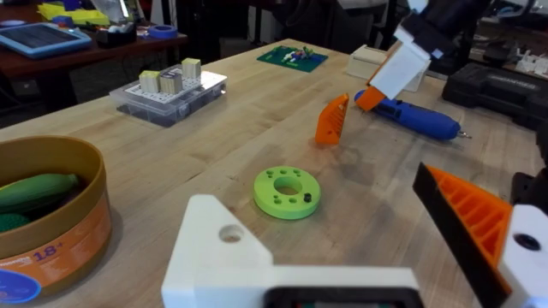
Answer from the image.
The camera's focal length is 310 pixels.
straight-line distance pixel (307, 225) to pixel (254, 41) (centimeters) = 258.2
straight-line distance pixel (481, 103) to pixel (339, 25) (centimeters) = 107.3
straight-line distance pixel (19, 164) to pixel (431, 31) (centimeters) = 45.9
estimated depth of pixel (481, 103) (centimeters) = 70.7
